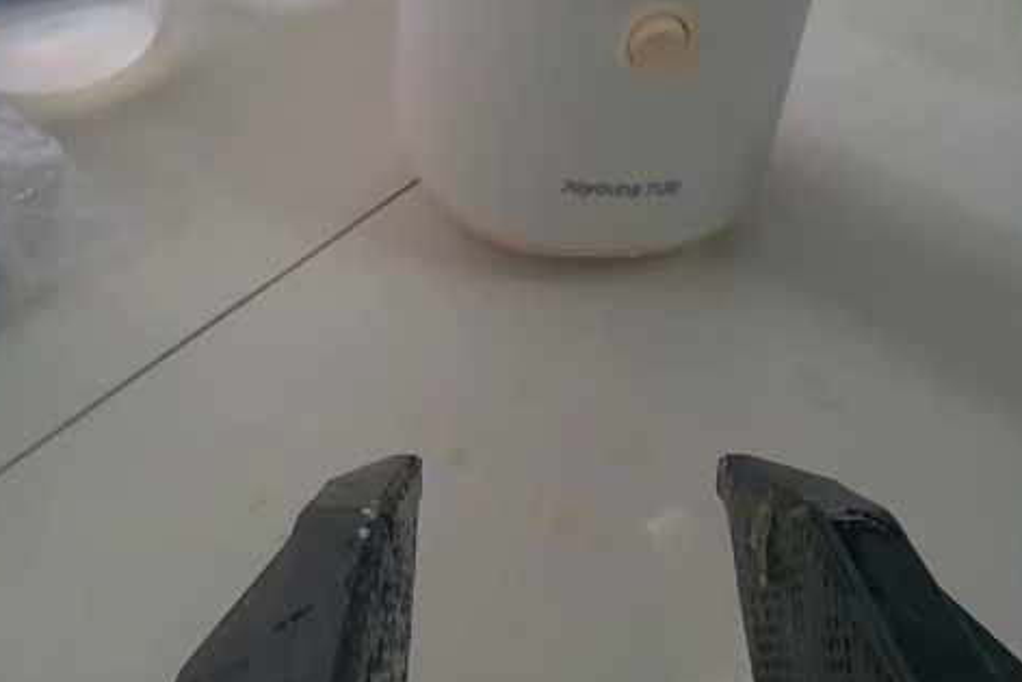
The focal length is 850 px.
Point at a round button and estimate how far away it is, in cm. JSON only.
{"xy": [661, 40], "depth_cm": 22.7}
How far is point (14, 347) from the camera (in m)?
0.276
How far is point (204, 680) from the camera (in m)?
0.065
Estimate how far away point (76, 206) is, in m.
0.316
